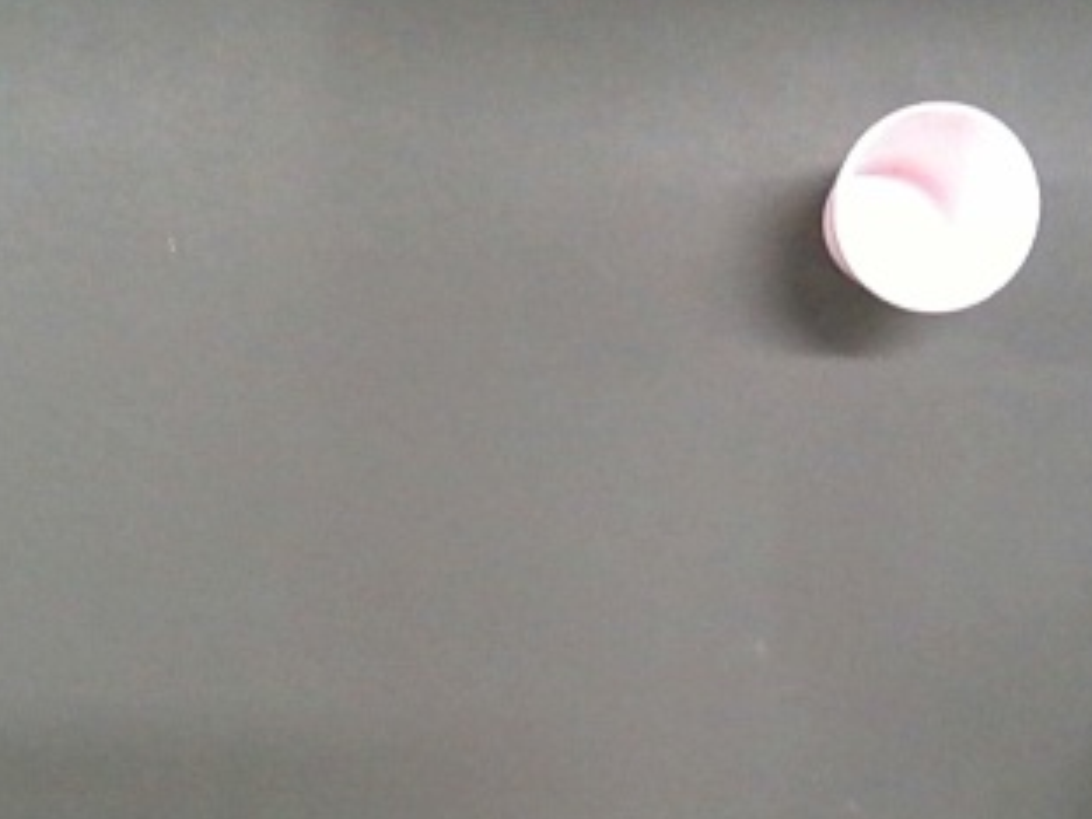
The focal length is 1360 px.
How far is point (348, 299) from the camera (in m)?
0.58
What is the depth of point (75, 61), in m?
0.57
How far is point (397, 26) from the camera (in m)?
0.57
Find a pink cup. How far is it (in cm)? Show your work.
Pixel: (939, 197)
Endpoints: (889, 302), (983, 114)
Apparent span = √((983 - 889)² + (302 - 114)²) = 210 px
True span ≈ 8.0 cm
Distance = focal length × true span / apparent span = 1360 × 8.0 / 210 = 51.8 cm
